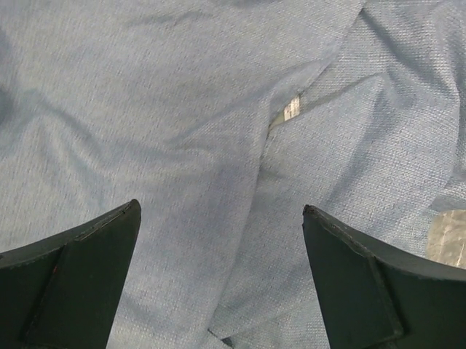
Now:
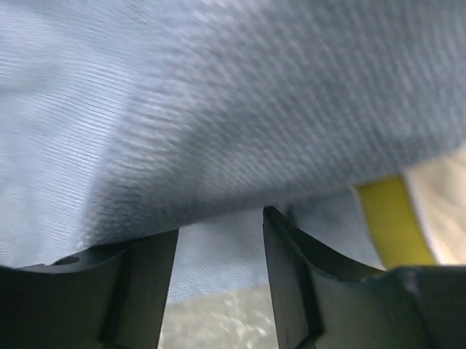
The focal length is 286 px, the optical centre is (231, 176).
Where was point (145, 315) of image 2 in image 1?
on the gripper
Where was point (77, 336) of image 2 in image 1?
on the gripper
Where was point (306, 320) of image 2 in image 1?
on the gripper
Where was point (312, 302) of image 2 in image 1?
on the gripper
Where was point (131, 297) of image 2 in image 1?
on the gripper
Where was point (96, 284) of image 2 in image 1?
on the gripper
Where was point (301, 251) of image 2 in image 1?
on the gripper
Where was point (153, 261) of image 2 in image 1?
on the gripper
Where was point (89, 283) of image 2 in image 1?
on the gripper
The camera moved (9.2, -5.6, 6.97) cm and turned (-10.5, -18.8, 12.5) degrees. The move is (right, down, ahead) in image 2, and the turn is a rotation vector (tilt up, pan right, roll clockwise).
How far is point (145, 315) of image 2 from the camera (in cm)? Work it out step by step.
Match in image 1: it moves with the camera, so can't triangulate
Estimated depth ≈ 9.7 cm
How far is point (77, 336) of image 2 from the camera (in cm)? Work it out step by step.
Match in image 1: it moves with the camera, so can't triangulate
Estimated depth ≈ 6.1 cm
